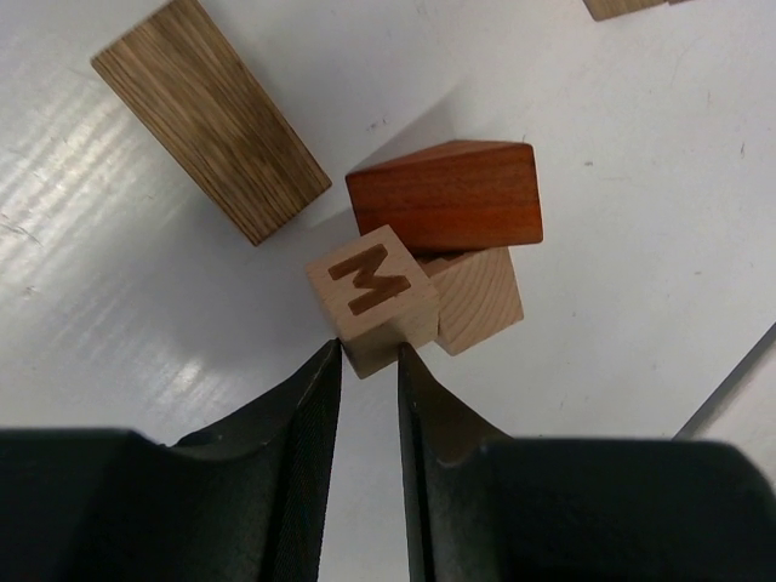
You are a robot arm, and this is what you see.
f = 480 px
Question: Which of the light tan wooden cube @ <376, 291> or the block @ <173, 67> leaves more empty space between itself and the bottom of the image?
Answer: the block

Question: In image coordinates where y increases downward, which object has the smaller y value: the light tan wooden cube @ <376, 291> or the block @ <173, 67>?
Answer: the block

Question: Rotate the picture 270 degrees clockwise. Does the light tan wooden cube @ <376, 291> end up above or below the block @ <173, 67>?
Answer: above

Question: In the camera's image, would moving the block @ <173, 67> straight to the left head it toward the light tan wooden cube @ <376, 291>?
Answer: no

